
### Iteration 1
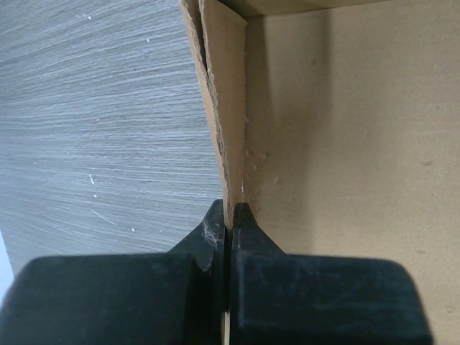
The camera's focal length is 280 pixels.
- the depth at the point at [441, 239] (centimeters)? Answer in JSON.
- {"answer_cm": 14.8}

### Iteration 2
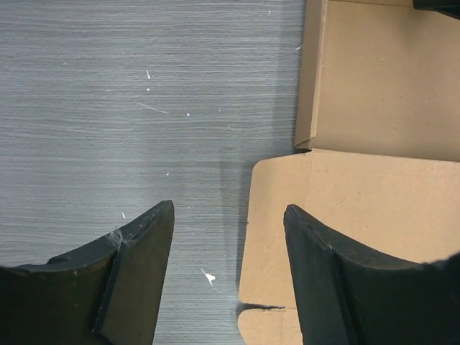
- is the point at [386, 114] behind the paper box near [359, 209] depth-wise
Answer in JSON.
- {"answer": true}
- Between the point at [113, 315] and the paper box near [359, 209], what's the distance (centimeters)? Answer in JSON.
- {"answer_cm": 25.6}
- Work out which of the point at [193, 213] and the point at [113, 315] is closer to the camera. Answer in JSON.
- {"answer": "point at [113, 315]"}
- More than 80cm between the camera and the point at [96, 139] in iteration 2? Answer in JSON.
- {"answer": false}
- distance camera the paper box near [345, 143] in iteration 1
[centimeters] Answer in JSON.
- {"answer_cm": 15.8}
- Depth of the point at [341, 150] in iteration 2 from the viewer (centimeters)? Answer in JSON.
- {"answer_cm": 32.4}
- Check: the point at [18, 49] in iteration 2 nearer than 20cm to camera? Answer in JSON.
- {"answer": false}
